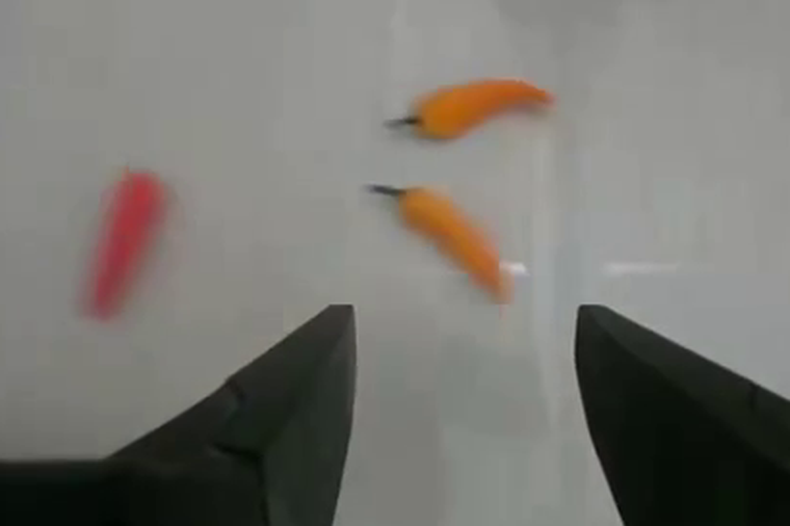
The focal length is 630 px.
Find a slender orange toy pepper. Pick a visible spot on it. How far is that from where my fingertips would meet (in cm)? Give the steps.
Where the fingertips would meet: at (472, 330), depth ≈ 10.9 cm
Slender orange toy pepper: at (430, 210), depth ≈ 23.7 cm
Ahead = object depth - fingertip depth = 23.7 - 10.9 = 12.8 cm
Right of the fingertips ≈ -0.3 cm
Down from the fingertips ≈ -2.3 cm
Total distance = √(ahead² + right² + down²) = √(12.8² + (-0.3)² + (-2.3)²) = 13.0 cm
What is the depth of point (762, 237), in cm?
25.2
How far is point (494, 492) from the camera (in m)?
0.232
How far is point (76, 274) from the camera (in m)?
0.242
